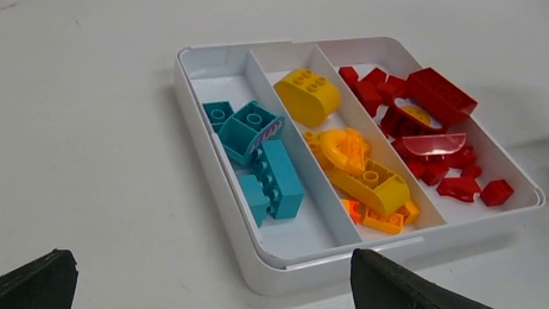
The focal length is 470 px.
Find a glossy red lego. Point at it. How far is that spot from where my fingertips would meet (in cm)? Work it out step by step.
Where the fingertips would meet: pixel (209, 259), depth ≈ 14.9 cm
Glossy red lego: pixel (498, 190), depth ≈ 42.4 cm
Ahead = object depth - fingertip depth = 42.4 - 14.9 = 27.5 cm
Right of the fingertips ≈ 25.5 cm
Down from the fingertips ≈ -3.3 cm
Total distance = √(ahead² + right² + down²) = √(27.5² + 25.5² + (-3.3)²) = 37.6 cm
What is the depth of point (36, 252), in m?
0.357
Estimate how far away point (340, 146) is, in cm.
41.7
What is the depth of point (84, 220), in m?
0.380
